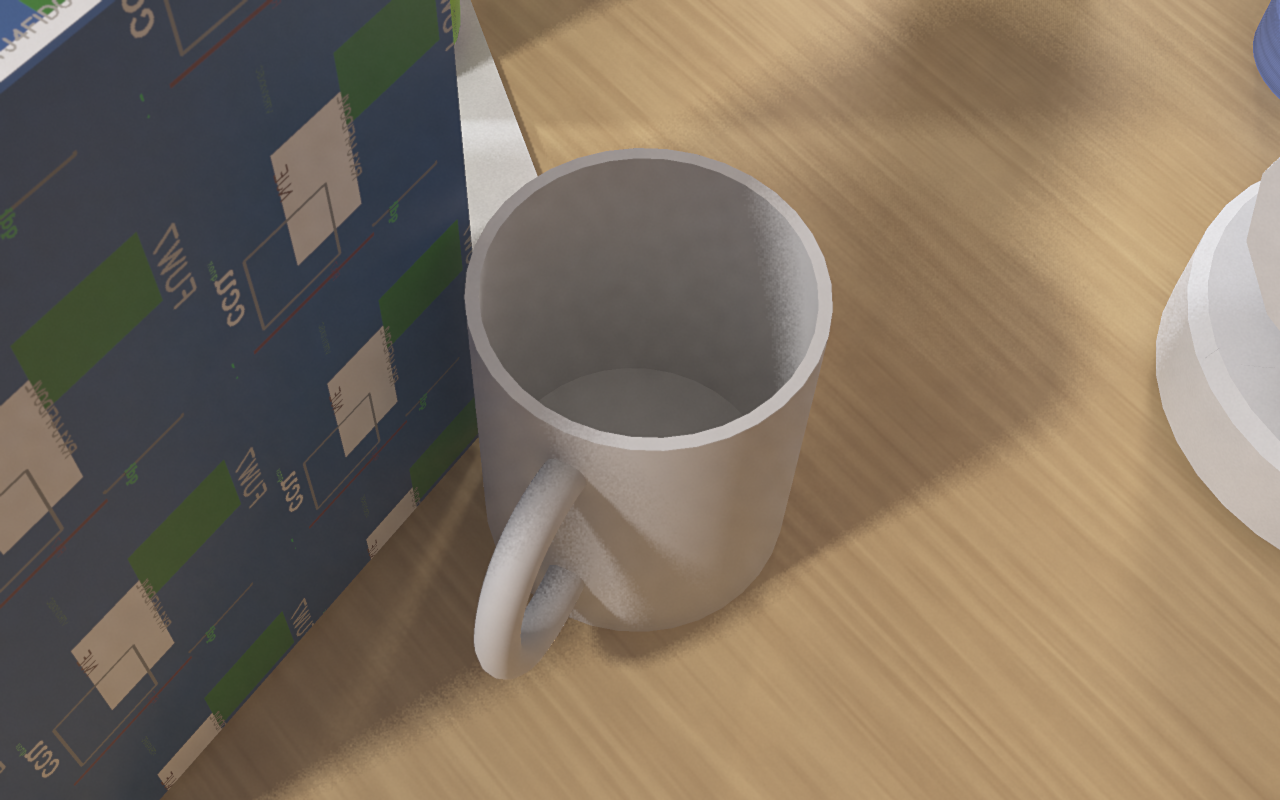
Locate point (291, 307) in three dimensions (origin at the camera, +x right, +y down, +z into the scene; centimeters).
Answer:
(-6.6, -1.8, 30.4)

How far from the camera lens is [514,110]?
48.9 centimetres

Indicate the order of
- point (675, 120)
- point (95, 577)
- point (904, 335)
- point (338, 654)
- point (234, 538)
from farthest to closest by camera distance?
point (675, 120), point (904, 335), point (338, 654), point (234, 538), point (95, 577)

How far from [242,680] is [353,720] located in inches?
1.13

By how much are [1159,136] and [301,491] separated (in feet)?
0.957

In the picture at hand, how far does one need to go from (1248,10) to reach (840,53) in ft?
0.450

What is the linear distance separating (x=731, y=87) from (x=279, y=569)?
0.220 metres

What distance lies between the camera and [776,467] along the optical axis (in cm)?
35.6

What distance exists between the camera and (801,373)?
33.3 cm

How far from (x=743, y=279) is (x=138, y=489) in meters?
0.156

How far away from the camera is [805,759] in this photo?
38.6 cm

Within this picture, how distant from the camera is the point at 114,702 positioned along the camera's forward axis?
327 millimetres

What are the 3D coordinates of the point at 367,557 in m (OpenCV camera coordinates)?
(-0.069, 0.040, 0.403)

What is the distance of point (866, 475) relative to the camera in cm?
42.7

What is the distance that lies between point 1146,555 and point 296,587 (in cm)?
21.7

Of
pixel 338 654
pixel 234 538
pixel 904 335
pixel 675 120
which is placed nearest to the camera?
pixel 234 538

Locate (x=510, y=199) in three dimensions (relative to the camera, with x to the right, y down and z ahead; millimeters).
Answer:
(-29, -44, 354)

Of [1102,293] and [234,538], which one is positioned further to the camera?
[1102,293]

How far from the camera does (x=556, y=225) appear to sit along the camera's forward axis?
0.372m

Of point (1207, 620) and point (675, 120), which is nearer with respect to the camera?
point (1207, 620)

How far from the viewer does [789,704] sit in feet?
1.290

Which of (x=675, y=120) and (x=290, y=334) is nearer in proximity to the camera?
(x=290, y=334)

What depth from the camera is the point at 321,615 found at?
397 millimetres
